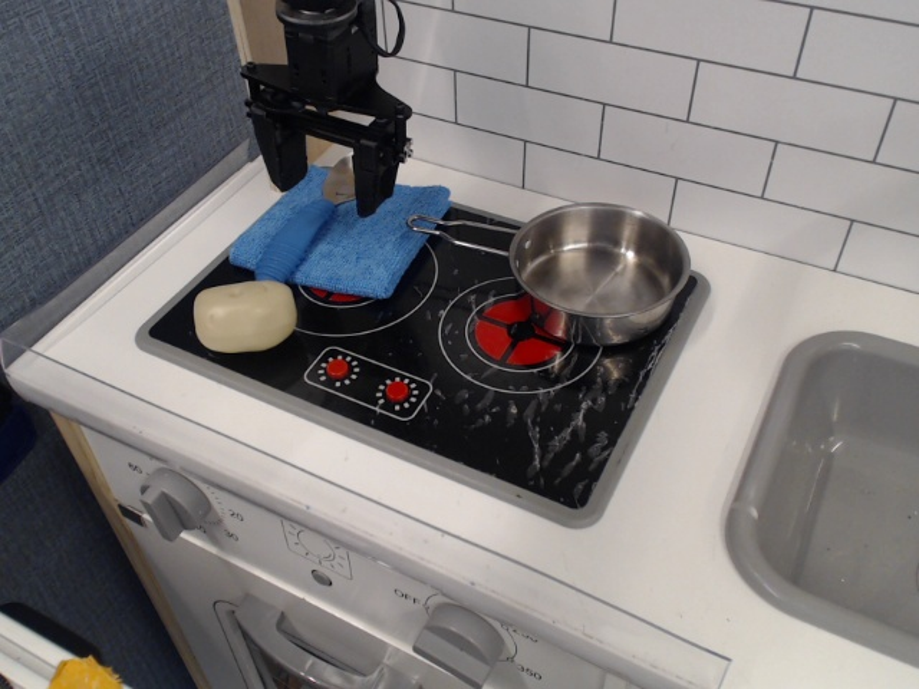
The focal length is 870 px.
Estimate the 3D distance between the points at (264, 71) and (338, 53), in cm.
5.9
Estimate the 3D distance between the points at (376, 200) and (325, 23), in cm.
9.8
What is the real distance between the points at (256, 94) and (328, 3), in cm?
8.6
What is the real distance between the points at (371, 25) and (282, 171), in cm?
9.8
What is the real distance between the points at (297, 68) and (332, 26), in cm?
3.6
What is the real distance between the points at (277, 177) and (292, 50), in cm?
8.2
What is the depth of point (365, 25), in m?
0.45
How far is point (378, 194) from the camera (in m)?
0.48
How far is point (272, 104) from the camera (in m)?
0.48
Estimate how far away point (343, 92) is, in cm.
45.4
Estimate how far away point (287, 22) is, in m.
0.42
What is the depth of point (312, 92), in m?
0.45
